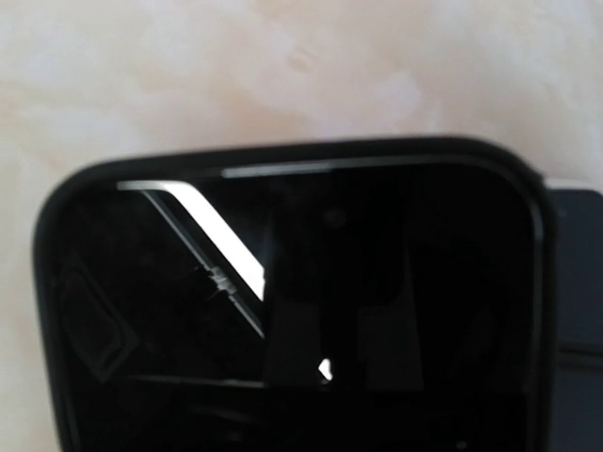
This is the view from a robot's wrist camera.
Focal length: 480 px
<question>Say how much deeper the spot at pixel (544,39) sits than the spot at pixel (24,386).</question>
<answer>Around 7.1cm</answer>
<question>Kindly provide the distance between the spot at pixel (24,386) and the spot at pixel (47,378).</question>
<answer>Around 0.6cm</answer>
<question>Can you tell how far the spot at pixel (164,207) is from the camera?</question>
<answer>Around 10.0cm</answer>
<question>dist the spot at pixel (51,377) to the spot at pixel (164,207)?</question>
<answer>Around 4.5cm</answer>
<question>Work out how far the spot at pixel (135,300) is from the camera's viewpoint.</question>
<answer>Around 9.6cm</answer>
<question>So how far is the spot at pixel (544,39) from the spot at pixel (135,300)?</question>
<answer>Around 17.0cm</answer>
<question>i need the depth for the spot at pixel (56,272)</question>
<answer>Around 9.7cm</answer>
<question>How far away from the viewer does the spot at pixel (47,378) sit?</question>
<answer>Around 9.6cm</answer>
